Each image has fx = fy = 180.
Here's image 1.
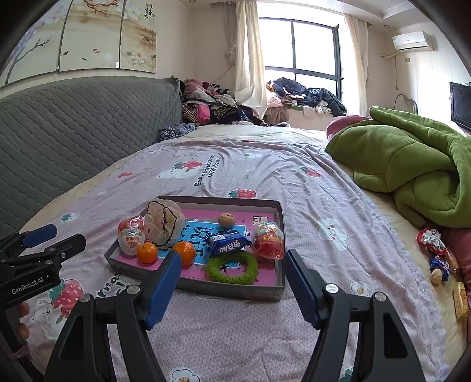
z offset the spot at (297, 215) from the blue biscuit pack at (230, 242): 0.121 meters
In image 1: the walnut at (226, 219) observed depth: 0.345 meters
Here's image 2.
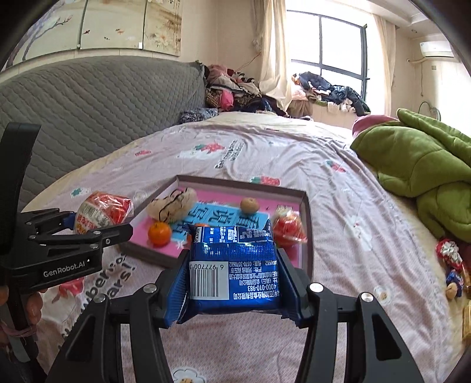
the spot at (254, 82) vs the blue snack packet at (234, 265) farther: The spot at (254, 82)
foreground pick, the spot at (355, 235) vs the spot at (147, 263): The spot at (147, 263)
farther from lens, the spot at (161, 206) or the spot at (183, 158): The spot at (183, 158)
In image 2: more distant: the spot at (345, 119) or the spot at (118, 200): The spot at (345, 119)
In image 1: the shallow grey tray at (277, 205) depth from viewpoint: 0.388 meters
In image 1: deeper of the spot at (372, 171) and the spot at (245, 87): The spot at (245, 87)
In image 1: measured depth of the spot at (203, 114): 1.673 meters
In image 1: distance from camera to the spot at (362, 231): 0.312 meters
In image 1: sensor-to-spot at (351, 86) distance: 1.951 meters
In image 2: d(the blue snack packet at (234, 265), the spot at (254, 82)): 2.621 meters
